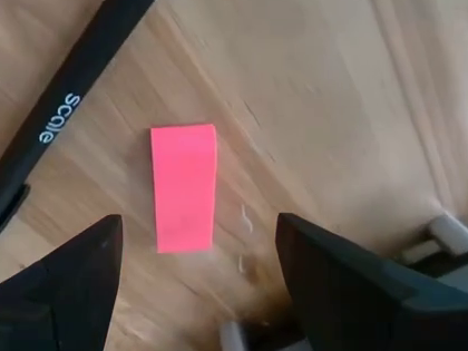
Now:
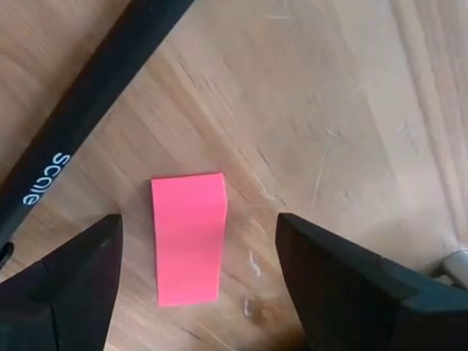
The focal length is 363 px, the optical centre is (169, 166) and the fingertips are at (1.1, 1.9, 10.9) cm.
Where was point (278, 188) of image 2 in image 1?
[265, 142]
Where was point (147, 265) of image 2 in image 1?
[147, 214]
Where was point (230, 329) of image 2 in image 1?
[226, 286]
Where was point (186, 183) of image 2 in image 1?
[181, 133]
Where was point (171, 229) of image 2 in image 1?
[168, 177]
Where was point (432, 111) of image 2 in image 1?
[405, 70]
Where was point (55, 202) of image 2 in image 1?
[66, 146]
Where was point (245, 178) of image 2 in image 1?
[234, 130]
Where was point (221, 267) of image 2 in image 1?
[214, 219]
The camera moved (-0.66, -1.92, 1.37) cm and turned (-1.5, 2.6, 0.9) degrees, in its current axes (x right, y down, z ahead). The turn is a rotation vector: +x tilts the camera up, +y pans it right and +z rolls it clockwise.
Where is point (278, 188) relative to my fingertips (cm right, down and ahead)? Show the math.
Match in image 1: (265, 142)
Lens distortion: small
Without the rotation = (265, 142) rotated by (1.5, -2.6, -0.9) degrees = (247, 131)
Parallax in y = 131 − 188 = -57 px
Pixels from centre = 131 − 166 = -35 px
Depth = (focal length × move down − pixels from centre × move ahead) ÷ parallax = (363 × (-1.92) − (-35) × 1.37) ÷ (-57) = (-696.96 − (-47.95)) ÷ (-57) = -649.01 ÷ (-57) = 11.4 cm
Right of the camera = (x − centre x) × depth ÷ focal length = (278 − 169) × 11.4 ÷ 363 = 3.4 cm
Down from the camera = (y − centre y) × depth ÷ focal length = (188 − 166) × 11.4 ÷ 363 = 0.7 cm
From the fingertips = (right, down, depth) − fingertips = (3.4, 0.7, 11.4) − (1.1, 1.9, 10.9) = (2.3, -1.2, 0.5) cm
Between the fingers? maybe
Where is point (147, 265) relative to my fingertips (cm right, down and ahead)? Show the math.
Match in image 1: (147, 214)
Lens distortion: small
Without the rotation = (147, 214) rotated by (1.5, -2.6, -0.9) degrees = (131, 205)
Parallax in y = 205 − 265 = -60 px
Pixels from centre = 205 − 166 = 39 px
Depth = (focal length × move down − pixels from centre × move ahead) ÷ parallax = (363 × (-1.92) − 39 × 1.37) ÷ (-60) = (-696.96 − 53.43) ÷ (-60) = -750.39 ÷ (-60) = 12.5 cm
Right of the camera = (x − centre x) × depth ÷ focal length = (147 − 169) × 12.5 ÷ 363 = -0.8 cm
Down from the camera = (y − centre y) × depth ÷ focal length = (265 − 166) × 12.5 ÷ 363 = 3.4 cm
From the fingertips = (right, down, depth) − fingertips = (-0.8, 3.4, 12.5) − (1.1, 1.9, 10.9) = (-1.9, 1.5, 1.6) cm
Between the fingers? no
